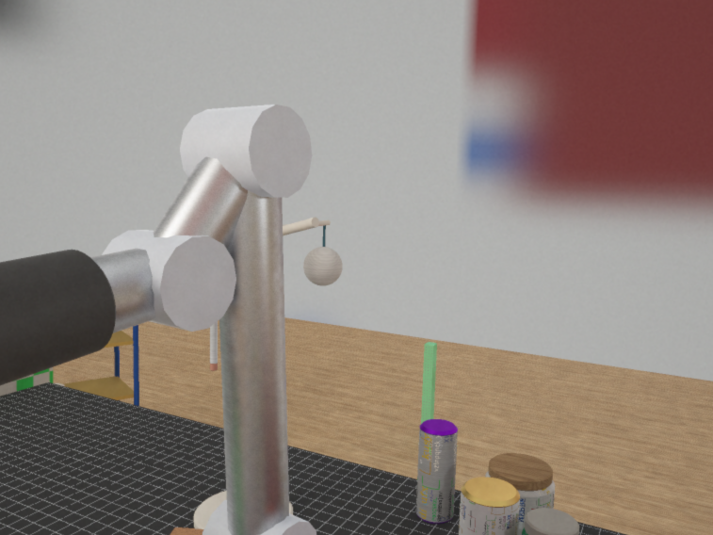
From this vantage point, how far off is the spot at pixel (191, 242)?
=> 43.1cm.
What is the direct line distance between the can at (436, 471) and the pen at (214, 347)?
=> 35.6cm.
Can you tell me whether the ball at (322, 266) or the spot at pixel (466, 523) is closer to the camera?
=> The spot at pixel (466, 523).
